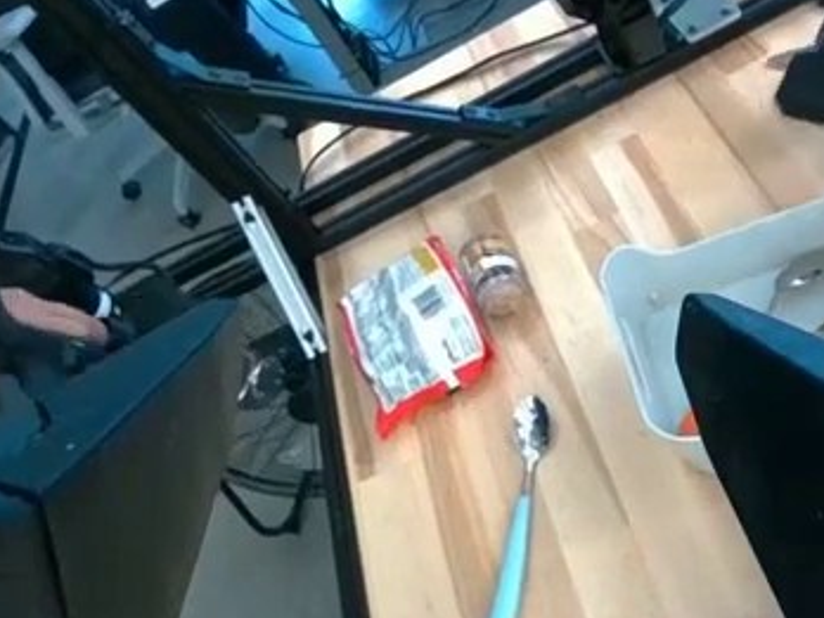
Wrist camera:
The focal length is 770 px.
### What forward distance along the gripper's pointing direction separates the fingertips from the light blue handle?
284 millimeters or so.

### Measure the sideways offset of the light blue handle from the jaws.
62 millimeters right or so.

